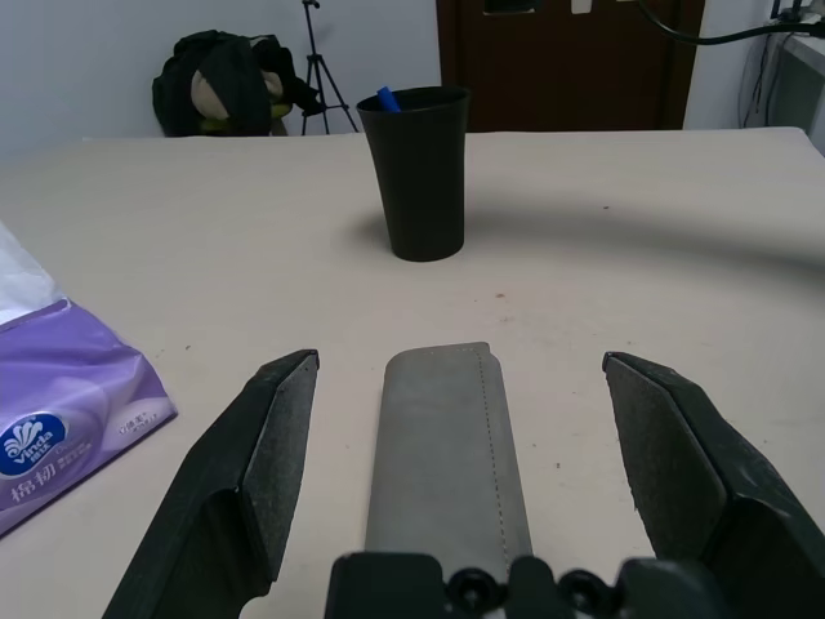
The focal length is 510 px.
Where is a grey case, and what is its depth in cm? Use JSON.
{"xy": [447, 499], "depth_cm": 18.6}
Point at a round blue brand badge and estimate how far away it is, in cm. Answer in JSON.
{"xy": [32, 437], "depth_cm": 22.1}
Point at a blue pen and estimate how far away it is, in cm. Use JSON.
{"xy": [388, 102], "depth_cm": 38.2}
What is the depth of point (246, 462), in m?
0.079
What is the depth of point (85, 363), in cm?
24.0
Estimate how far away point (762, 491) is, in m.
0.070
